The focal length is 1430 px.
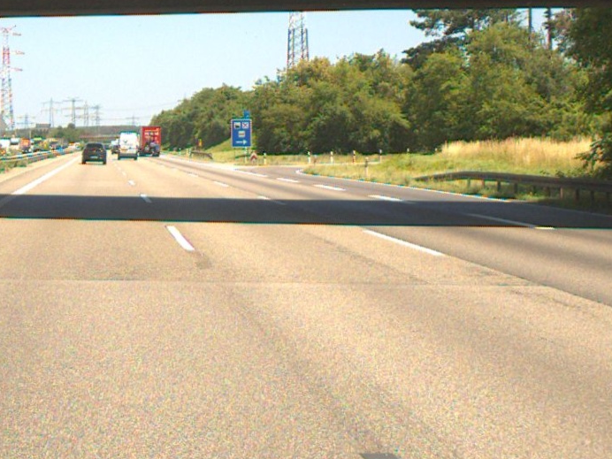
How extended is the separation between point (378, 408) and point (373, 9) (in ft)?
101

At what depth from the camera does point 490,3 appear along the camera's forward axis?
3779 cm

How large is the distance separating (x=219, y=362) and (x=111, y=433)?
107 inches

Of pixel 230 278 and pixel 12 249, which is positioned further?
pixel 12 249

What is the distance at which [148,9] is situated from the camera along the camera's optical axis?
37.4m

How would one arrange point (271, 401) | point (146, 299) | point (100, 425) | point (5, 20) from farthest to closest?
point (5, 20) > point (146, 299) > point (271, 401) > point (100, 425)

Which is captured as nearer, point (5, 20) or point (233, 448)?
point (233, 448)

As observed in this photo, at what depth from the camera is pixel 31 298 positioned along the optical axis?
47.1 feet

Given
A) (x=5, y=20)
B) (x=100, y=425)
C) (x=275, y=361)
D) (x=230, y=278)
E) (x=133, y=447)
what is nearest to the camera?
(x=133, y=447)

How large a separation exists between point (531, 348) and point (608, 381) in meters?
1.54

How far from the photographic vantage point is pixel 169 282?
1632cm

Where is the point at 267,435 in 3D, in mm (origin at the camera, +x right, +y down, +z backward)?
(-210, 1039, -7678)

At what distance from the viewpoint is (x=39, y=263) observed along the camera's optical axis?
18.3 metres

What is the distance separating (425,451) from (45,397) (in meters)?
2.52

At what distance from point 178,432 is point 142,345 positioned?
11.6 ft

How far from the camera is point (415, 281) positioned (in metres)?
17.4

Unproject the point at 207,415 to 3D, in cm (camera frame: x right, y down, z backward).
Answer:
(-57, 101, -824)

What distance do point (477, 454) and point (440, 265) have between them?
12.3 meters

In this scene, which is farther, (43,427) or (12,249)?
(12,249)

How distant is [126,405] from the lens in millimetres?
8403

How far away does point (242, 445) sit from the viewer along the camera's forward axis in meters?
7.42

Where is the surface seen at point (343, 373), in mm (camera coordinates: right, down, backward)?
(248, 940, -9959)

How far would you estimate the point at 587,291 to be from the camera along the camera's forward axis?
1653 cm
